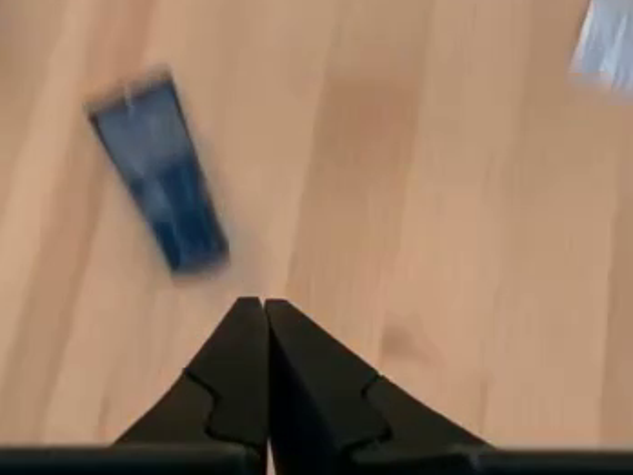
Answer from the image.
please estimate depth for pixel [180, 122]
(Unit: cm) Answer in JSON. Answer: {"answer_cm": 27.6}
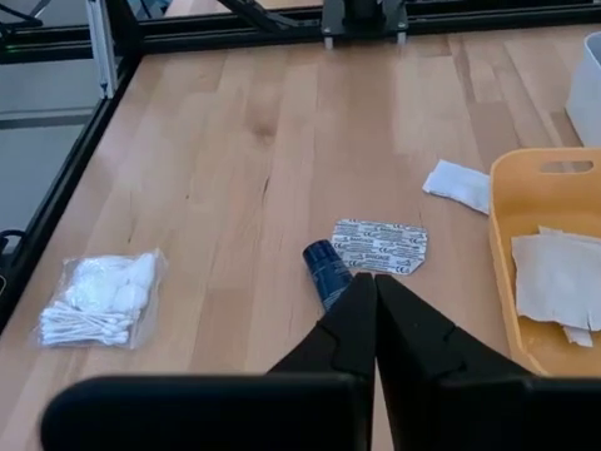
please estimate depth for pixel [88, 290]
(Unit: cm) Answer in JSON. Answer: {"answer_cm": 38.6}
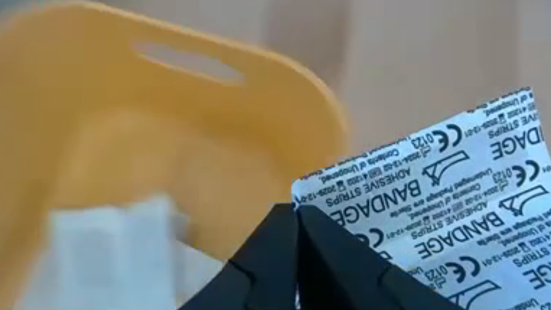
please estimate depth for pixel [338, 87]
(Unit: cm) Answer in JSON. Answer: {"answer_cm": 24.7}
